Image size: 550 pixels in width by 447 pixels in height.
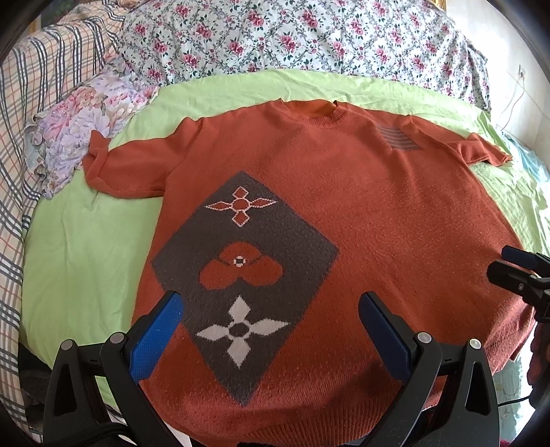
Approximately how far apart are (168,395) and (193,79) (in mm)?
734

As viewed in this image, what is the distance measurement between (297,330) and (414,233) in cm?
17.1

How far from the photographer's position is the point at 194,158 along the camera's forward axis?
295 millimetres

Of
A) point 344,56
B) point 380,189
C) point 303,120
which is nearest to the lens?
point 380,189

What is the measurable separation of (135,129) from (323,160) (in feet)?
1.55

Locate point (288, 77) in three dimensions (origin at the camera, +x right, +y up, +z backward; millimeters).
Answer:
(48, 426, -474)

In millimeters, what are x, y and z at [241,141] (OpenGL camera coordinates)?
(-49, 148, -325)

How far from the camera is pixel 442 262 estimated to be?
17.6 centimetres

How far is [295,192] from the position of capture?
0.25 metres

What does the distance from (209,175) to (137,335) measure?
237 mm

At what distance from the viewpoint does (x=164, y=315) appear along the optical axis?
3.35 inches

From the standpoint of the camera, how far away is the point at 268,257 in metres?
0.19

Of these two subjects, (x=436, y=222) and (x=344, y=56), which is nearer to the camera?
(x=436, y=222)

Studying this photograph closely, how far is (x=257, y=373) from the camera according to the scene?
0.13 meters

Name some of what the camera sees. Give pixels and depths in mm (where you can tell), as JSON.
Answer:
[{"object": "floral quilt", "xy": [292, 38]}, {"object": "orange knitted sweater", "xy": [378, 213], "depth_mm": 225}, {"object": "pastel floral pillow", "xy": [79, 120]}, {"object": "light green sheet", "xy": [86, 248]}, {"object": "checked blanket", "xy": [31, 103]}]

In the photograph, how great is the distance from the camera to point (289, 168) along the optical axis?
277mm

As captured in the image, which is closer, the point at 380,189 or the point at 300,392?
the point at 300,392

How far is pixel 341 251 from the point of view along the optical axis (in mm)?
195
